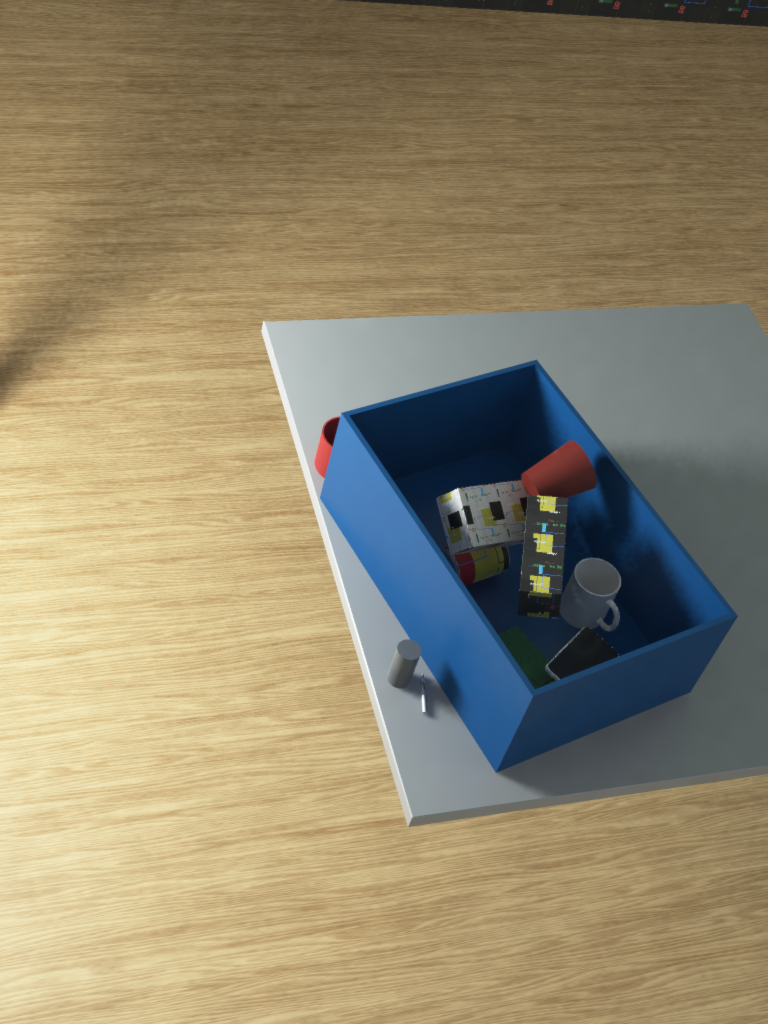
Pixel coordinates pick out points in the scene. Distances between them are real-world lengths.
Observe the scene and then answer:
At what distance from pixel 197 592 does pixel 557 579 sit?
1306 mm

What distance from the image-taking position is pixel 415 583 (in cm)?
248.6

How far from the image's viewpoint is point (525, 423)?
110.26 inches

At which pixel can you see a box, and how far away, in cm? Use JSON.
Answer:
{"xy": [543, 557], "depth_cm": 245.9}

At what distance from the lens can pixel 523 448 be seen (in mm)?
2829

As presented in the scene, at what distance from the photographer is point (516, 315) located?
3.136 metres

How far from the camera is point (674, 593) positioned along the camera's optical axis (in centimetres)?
254.9

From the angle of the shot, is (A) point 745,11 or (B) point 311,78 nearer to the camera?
(B) point 311,78

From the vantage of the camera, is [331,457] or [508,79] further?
[508,79]

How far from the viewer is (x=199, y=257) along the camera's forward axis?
4.271 meters

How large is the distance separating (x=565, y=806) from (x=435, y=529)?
936 millimetres

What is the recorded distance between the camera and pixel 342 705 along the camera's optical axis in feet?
11.199

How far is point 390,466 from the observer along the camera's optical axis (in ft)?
8.979

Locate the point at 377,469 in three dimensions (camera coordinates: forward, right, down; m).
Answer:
(2.494, -0.011, -0.069)

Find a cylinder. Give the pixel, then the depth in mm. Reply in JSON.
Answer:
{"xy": [404, 663], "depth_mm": 2437}

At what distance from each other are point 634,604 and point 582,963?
0.892 m

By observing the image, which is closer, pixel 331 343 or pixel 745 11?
pixel 331 343

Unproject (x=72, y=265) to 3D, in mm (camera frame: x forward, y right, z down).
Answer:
(4150, -840, -664)

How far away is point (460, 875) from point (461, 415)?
40.97 inches
